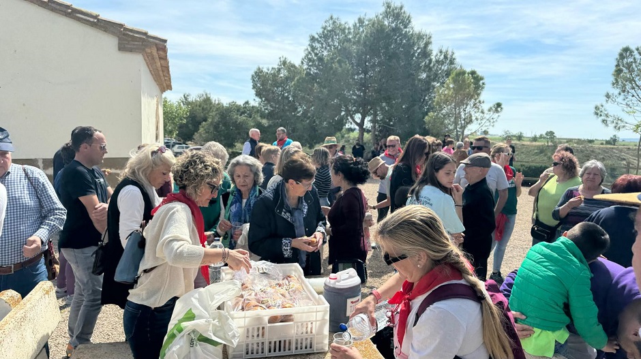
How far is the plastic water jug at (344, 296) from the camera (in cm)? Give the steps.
Endpoints: (330, 274), (340, 330)
Physical size ≈ 35.1 cm
Apparent size = √((340 - 330)² + (330 - 274)²) = 57 px
Focal length ≈ 390 px
Distance = focal length × physical size / apparent size = 390 × 35.1 / 57 = 240.2 cm
